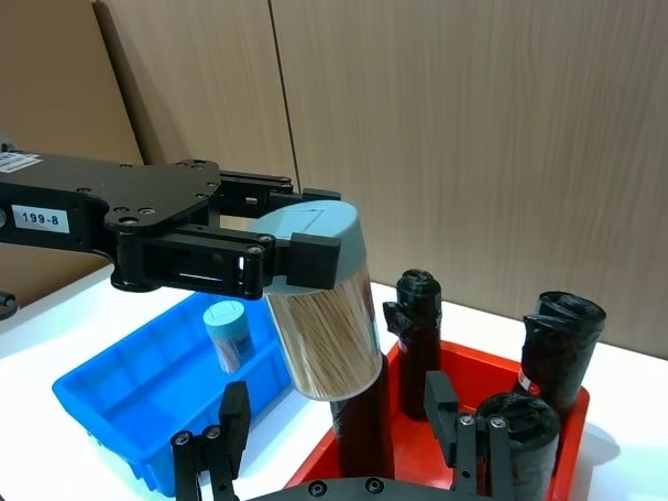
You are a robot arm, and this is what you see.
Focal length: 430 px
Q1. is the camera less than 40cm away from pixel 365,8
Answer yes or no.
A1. no

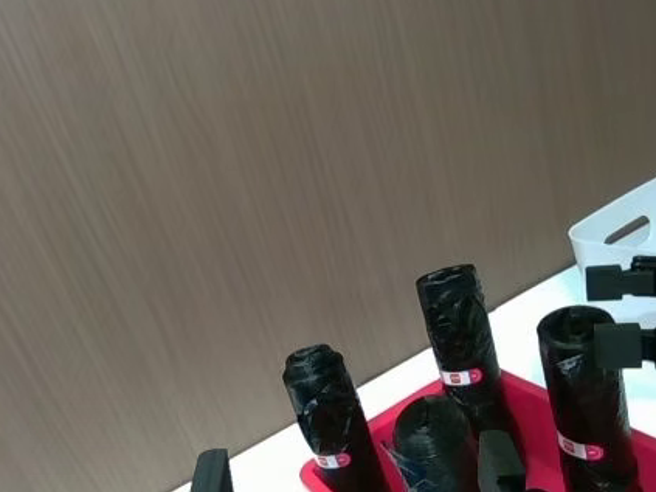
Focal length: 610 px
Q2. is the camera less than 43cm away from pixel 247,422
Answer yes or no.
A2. no

